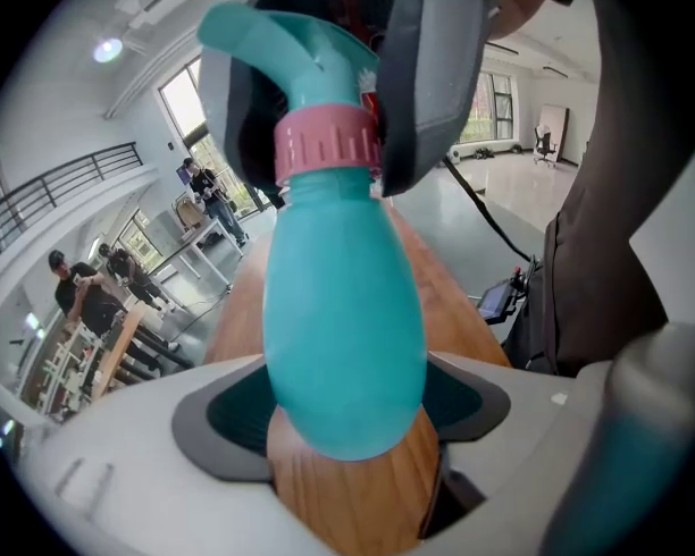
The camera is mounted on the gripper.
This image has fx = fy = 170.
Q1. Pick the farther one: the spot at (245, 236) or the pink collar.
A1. spot at (245, 236)

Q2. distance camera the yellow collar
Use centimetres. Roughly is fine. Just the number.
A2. can't see any yellow collar

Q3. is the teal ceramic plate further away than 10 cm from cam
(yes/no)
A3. not in frame

